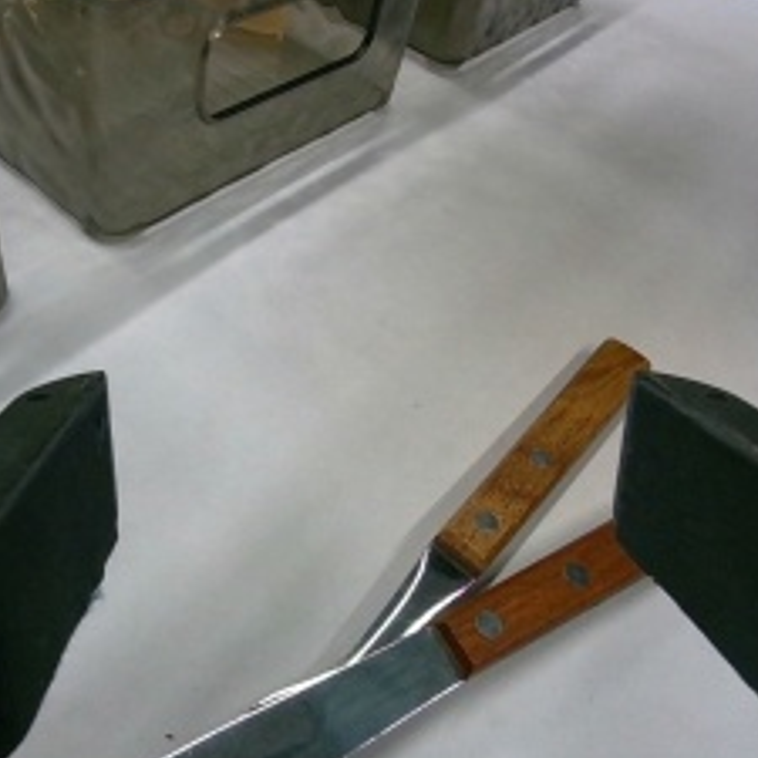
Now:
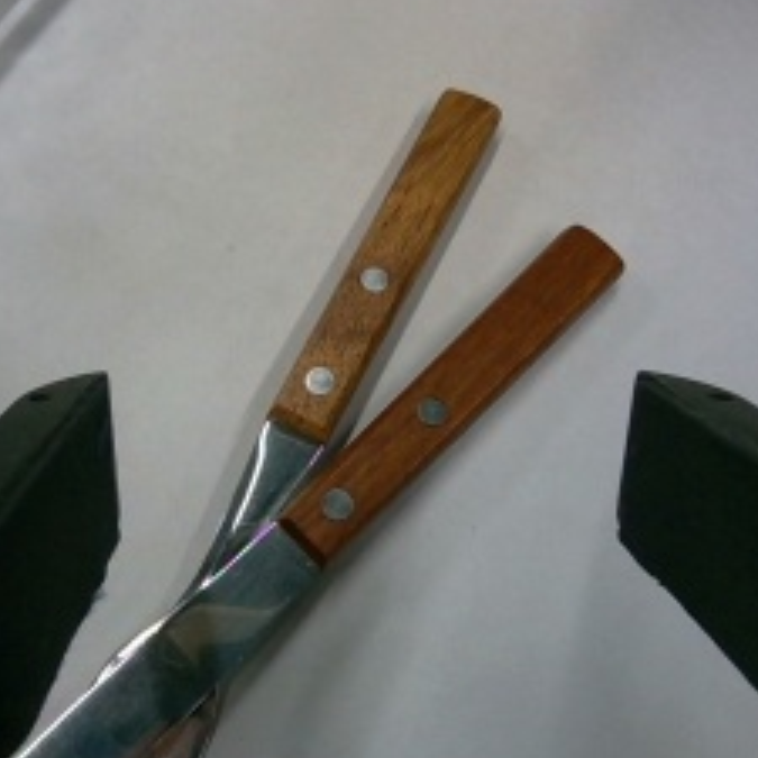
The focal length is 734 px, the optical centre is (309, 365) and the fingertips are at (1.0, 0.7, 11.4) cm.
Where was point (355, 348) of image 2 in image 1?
[518, 505]
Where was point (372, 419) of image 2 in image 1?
[522, 567]
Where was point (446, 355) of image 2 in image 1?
[593, 534]
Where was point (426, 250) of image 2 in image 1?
[582, 449]
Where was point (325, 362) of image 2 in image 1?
[492, 507]
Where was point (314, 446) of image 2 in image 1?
[470, 574]
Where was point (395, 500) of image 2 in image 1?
[539, 639]
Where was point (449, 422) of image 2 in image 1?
[590, 589]
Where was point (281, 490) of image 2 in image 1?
[437, 601]
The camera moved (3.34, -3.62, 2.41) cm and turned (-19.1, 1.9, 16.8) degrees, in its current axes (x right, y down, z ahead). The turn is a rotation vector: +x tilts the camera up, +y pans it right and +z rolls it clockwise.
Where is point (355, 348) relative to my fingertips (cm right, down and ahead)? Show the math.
Match in image 1: (518, 505)
Lens distortion: small
With the camera's turn undone = (518, 505) rotated by (19.1, -1.9, -16.8) degrees = (489, 198)
Shift in y = 198 - 348 = -150 px
Pixels from centre = 198 - 365 = -167 px
Depth = (focal length × move down - pixels from centre × move ahead) / shift = (734 × (-3.62) - (-167) × 2.41) / (-150) = (-2657.08 - (-402.47)) / (-150) = -2254.61 / (-150) = 15.0 cm
Right of the camera = (x - centre x) × depth / focal length = (355 - 309) × 15.0 / 734 = 0.9 cm
Down from the camera = (y - centre y) × depth / focal length = (348 - 365) × 15.0 / 734 = -0.3 cm
From the fingertips = (right, down, depth) - fingertips = (0.9, -0.3, 15.0) - (1.0, 0.7, 11.4) = (-0.1, -1.0, 3.6) cm
Is that point where the fingertips would close? no
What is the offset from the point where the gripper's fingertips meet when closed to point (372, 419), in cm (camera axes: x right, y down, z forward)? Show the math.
Match in image 1: (522, 567)
Lens distortion: small
With the camera's turn undone = (522, 567) rotated by (19.1, -1.9, -16.8) degrees = (504, 256)
Shift in y = 256 - 419 = -163 px
Pixels from centre = 256 - 365 = -109 px
Depth = (focal length × move down - pixels from centre × move ahead) / shift = (734 × (-3.62) - (-109) × 2.41) / (-163) = (-2657.08 - (-262.69)) / (-163) = -2394.39 / (-163) = 14.7 cm
Right of the camera = (x - centre x) × depth / focal length = (372 - 309) × 14.7 / 734 = 1.3 cm
Down from the camera = (y - centre y) × depth / focal length = (419 - 365) × 14.7 / 734 = 1.1 cm
From the fingertips = (right, down, depth) - fingertips = (1.3, 1.1, 14.7) - (1.0, 0.7, 11.4) = (0.3, 0.4, 3.3) cm
Is that point where the fingertips would close? no
